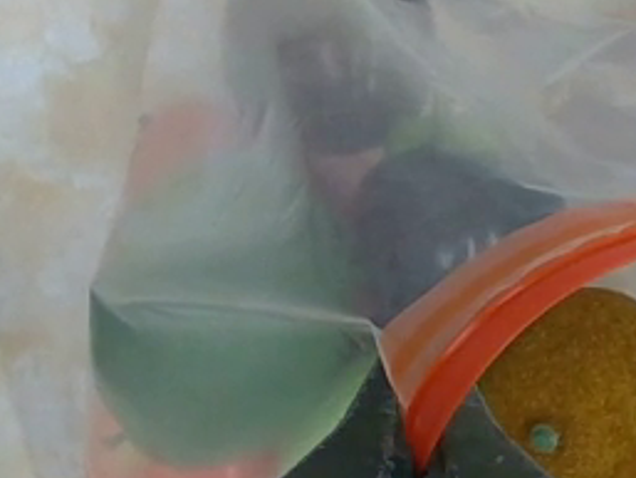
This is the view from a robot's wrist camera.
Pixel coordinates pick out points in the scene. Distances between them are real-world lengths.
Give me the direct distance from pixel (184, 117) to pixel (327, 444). 267mm
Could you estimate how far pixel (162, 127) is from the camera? 368mm
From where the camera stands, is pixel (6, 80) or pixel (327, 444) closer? pixel (327, 444)
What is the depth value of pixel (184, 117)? 358mm
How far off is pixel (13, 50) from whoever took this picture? 377mm
